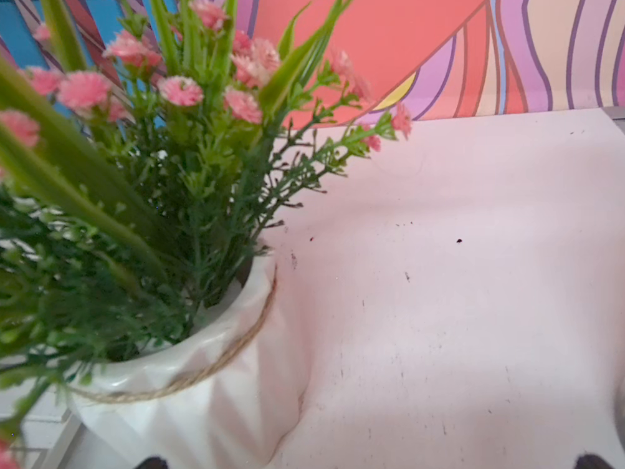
**Question:** I'd like the distance from the camera to the surface at 37,75. (Unit: centimetres) Answer in JSON.
**Answer:** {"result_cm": 10.6}

**Question:** what is distance of the surface at 431,27 to the camera
(Unit: centimetres) Answer in JSON.
**Answer:** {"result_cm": 36.9}

**Question:** Distance of the surface at 268,115 from the lens? (Unit: centimetres) Answer in JSON.
**Answer:** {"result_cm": 12.6}

**Question:** Give the 3D distance separating the surface at 577,182 and the surface at 268,115. (Unit: centimetres) Answer in JSON.
**Answer:** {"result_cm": 26.5}

**Question:** Along the viewing direction, how far away is the surface at 47,203? (Unit: centimetres) Answer in JSON.
**Answer:** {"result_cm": 9.6}

**Question:** Check if the surface at 577,182 is closer to camera than the surface at 589,420. Answer in JSON.
**Answer:** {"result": false}

**Question:** Let me know the depth of the surface at 122,37. (Unit: centimetres) Answer in JSON.
**Answer:** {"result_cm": 12.9}

